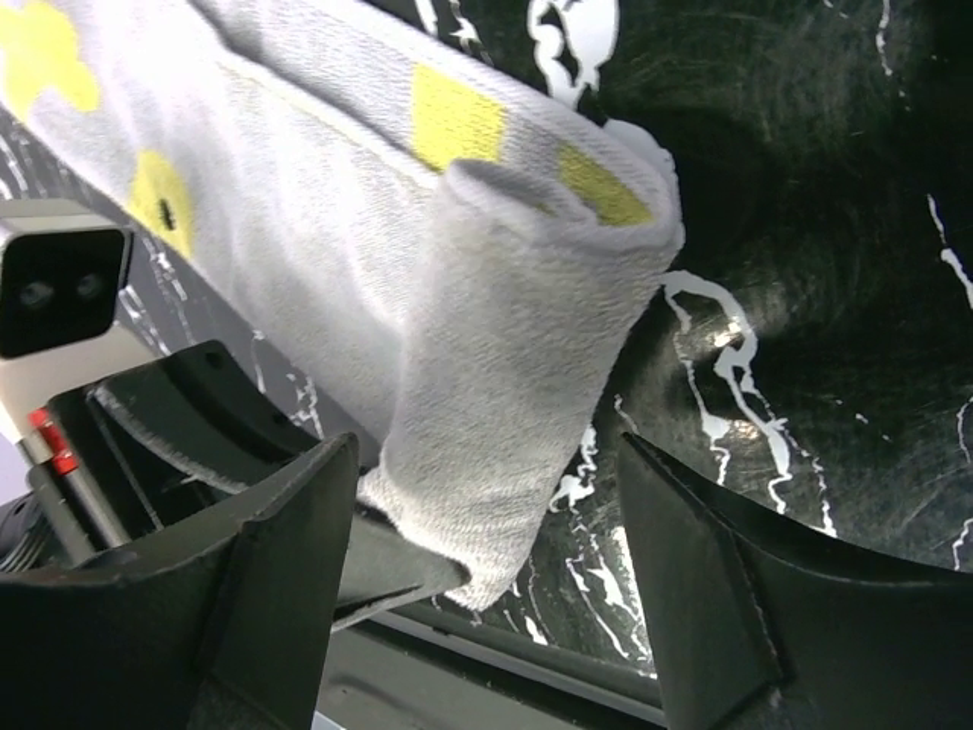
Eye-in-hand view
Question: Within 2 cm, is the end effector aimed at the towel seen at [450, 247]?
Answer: no

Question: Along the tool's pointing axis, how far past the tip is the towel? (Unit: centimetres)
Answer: approximately 2.4 cm

